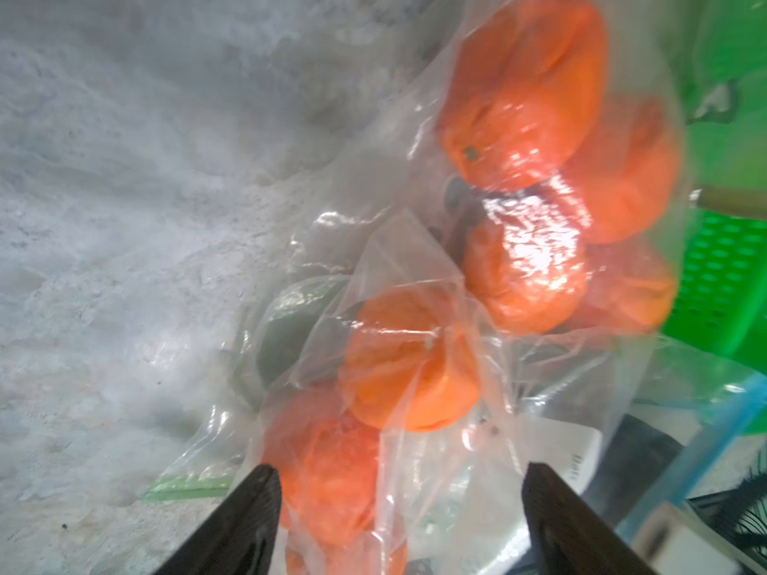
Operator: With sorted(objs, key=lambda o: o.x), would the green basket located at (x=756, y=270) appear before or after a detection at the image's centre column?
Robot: After.
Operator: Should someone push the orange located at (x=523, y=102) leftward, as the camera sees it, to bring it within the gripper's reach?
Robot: Yes.
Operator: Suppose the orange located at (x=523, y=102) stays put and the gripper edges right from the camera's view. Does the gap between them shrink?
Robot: Yes.
